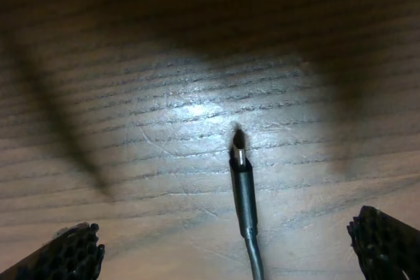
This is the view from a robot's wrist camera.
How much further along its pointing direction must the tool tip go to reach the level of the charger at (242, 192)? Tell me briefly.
That'd be 0.6 inches.
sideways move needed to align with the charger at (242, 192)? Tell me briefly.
0.4 inches to the right, roughly.
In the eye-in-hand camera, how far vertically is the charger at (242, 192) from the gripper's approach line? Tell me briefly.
I'd say 0.3 inches up.
